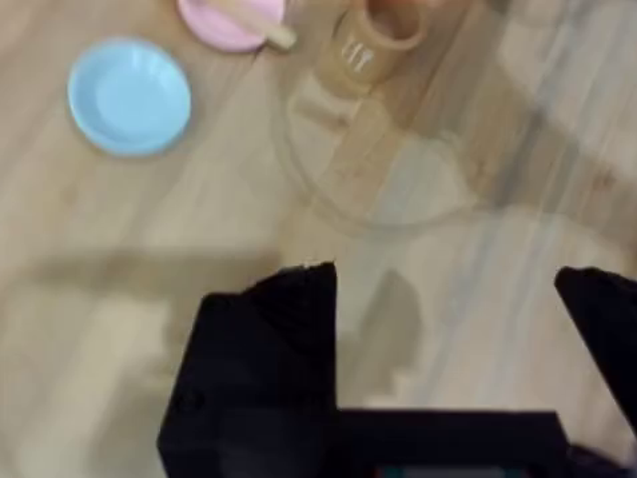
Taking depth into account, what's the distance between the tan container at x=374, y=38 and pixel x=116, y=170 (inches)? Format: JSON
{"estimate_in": 8.1}

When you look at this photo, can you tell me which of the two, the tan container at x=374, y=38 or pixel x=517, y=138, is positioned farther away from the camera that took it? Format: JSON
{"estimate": "pixel x=517, y=138"}

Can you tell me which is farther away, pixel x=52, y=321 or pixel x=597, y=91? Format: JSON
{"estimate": "pixel x=597, y=91"}

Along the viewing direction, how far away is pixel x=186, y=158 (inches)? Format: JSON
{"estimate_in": 14.2}

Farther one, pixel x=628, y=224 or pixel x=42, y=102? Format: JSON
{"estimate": "pixel x=628, y=224"}

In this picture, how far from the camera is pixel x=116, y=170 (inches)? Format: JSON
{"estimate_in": 13.7}

